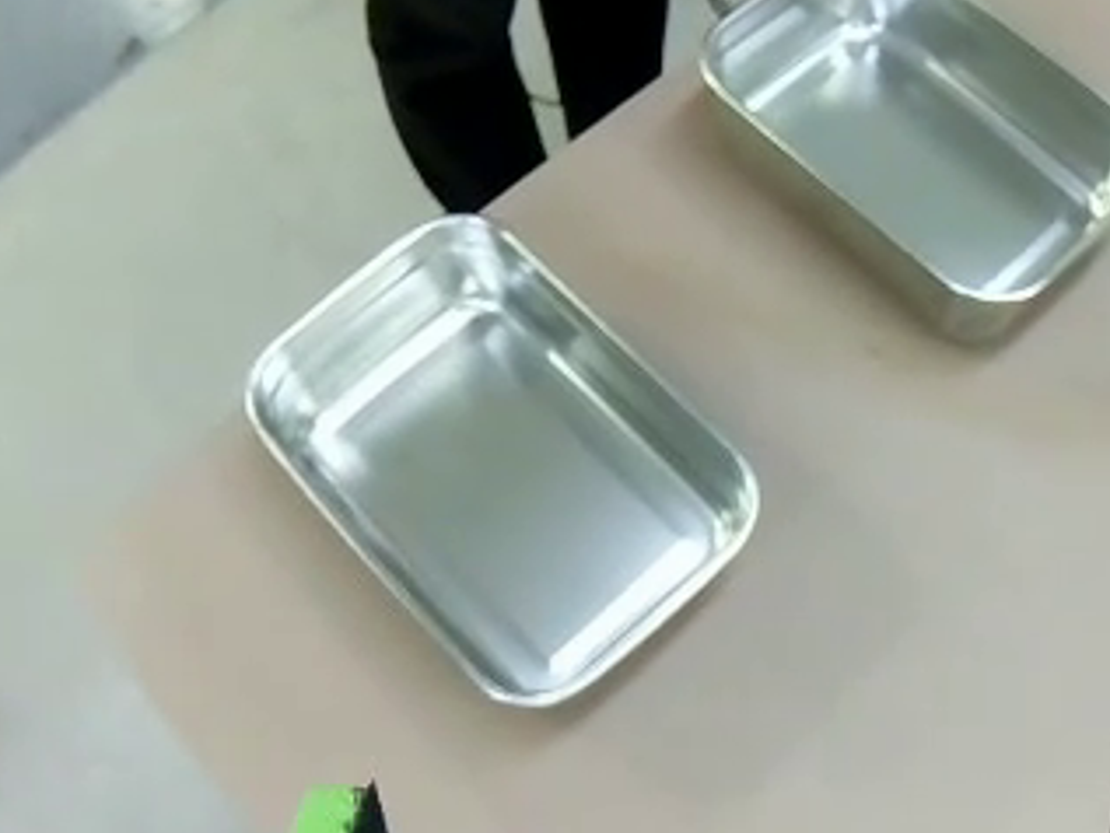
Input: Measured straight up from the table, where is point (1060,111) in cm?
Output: 3.5 cm.
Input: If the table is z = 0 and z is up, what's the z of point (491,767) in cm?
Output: 0.0 cm.
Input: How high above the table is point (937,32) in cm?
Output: 2.7 cm.
